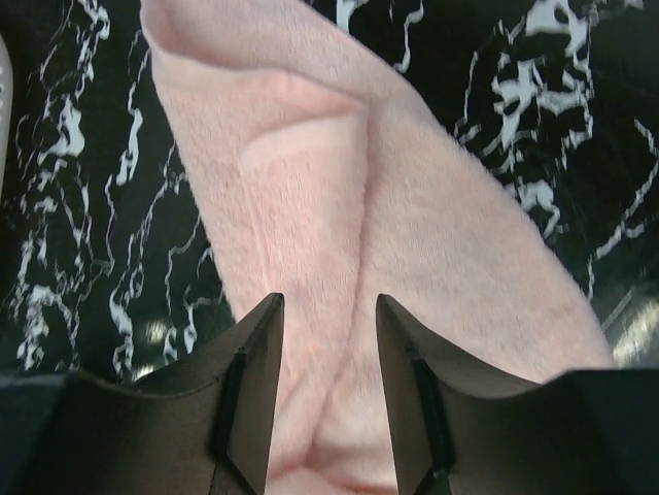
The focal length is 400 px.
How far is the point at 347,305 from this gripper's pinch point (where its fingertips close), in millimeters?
97

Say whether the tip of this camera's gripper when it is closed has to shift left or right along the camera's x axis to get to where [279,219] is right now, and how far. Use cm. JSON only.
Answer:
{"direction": "left", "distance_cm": 3.0}

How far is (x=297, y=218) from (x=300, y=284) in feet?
0.13

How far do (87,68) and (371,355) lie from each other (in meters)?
0.27

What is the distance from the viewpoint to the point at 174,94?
9.22 inches

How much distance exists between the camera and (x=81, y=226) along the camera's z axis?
299mm

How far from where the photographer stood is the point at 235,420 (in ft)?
0.26

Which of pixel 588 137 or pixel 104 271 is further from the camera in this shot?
pixel 104 271

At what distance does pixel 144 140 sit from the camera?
0.27 meters

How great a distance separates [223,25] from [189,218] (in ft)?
0.39

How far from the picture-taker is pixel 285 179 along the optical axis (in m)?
0.22

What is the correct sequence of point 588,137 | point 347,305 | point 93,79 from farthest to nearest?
point 93,79 → point 347,305 → point 588,137

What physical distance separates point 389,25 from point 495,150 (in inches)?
3.30

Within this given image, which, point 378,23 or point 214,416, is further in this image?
point 378,23

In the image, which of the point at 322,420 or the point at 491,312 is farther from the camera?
the point at 322,420

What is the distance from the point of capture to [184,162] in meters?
0.25

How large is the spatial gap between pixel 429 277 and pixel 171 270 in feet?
0.58

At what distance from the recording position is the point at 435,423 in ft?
0.23

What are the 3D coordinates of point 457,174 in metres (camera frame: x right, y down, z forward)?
(0.064, -0.040, 0.208)

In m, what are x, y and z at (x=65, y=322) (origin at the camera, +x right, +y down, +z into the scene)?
(-0.221, 0.058, 0.328)

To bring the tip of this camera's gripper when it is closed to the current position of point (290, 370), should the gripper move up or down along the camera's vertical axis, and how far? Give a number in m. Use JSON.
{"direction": "down", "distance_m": 0.055}

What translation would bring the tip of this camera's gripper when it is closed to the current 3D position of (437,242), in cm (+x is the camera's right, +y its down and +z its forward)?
(5.8, -2.4, 7.1)

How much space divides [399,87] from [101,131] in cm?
20.5

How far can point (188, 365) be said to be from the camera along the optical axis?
0.08 meters

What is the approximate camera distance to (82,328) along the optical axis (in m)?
0.32

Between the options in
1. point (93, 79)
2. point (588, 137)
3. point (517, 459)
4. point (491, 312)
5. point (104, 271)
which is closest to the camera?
point (517, 459)

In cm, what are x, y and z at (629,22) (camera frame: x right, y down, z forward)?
(13.0, -10.1, 17.6)
